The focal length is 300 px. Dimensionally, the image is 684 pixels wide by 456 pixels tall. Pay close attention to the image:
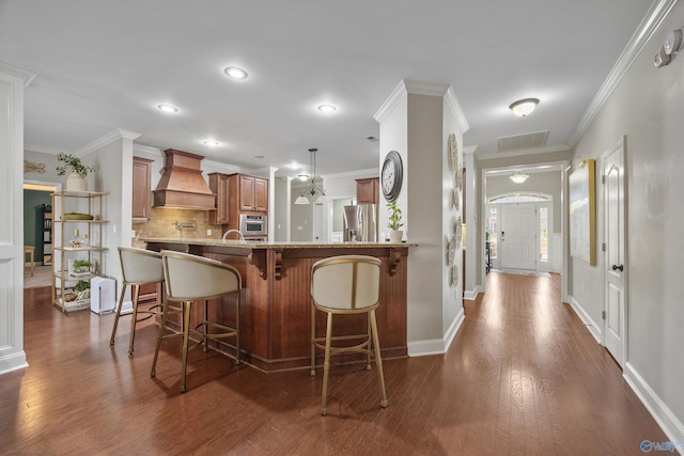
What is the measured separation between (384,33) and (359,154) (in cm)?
340

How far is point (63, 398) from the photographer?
2051 millimetres

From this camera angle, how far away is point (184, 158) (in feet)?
17.3

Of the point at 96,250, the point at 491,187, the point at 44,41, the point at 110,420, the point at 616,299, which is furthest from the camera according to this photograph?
the point at 491,187

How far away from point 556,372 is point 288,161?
17.5 ft

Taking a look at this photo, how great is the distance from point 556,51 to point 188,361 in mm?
3986

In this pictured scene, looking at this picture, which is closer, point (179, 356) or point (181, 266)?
point (181, 266)

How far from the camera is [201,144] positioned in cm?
489

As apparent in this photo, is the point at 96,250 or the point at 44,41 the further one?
the point at 96,250

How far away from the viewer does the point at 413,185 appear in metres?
2.90

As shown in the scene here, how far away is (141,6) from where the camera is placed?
6.19 feet

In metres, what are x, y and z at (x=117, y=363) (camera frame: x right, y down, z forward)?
(-1.93, 1.17, 2.58)

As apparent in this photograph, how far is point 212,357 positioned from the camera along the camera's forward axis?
9.01 feet

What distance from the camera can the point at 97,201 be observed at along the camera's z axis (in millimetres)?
4805

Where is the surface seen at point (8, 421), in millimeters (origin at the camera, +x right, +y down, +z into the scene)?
(-2011, 1165, 1811)

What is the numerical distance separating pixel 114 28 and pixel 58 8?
0.29 meters

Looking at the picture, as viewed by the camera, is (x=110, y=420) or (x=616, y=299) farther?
(x=616, y=299)

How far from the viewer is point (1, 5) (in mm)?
1879

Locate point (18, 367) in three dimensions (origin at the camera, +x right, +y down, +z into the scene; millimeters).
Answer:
(-2655, 1150, 2469)

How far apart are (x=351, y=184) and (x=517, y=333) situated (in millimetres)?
4720

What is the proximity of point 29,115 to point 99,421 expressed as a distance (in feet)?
12.8

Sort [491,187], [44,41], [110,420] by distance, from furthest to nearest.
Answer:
[491,187] → [44,41] → [110,420]

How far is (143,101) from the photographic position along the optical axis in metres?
3.27
